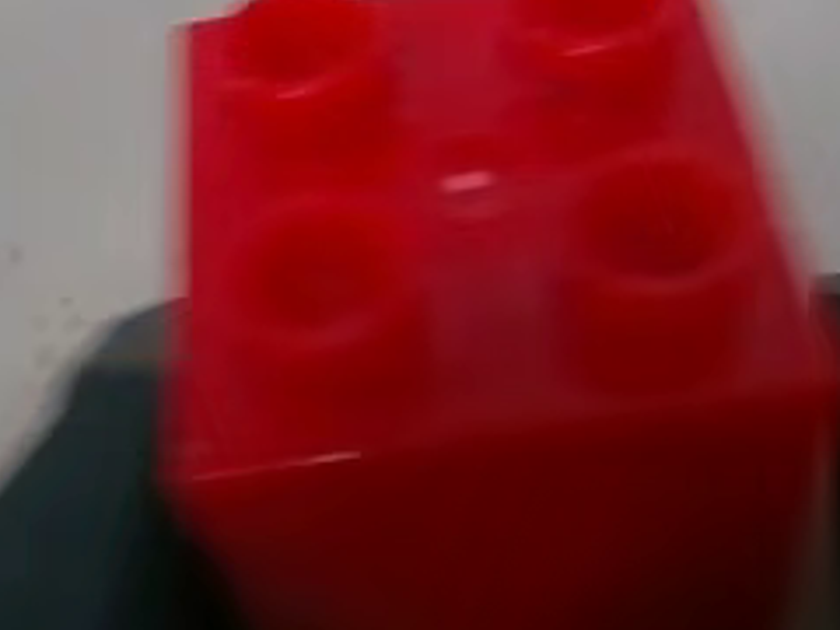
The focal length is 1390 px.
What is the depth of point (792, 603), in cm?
7.7
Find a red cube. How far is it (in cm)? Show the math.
Pixel: (512, 376)
Edges: (173, 386), (817, 294)
Size in pixels = sqrt((817 - 173)**2 + (386 - 294)**2) = 651 px
True size ~ 3.3 cm
Depth = focal length * true size / size in pixels = 1390 * 3.3 / 651 = 7.0 cm
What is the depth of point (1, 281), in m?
0.11
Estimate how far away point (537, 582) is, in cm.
7.5
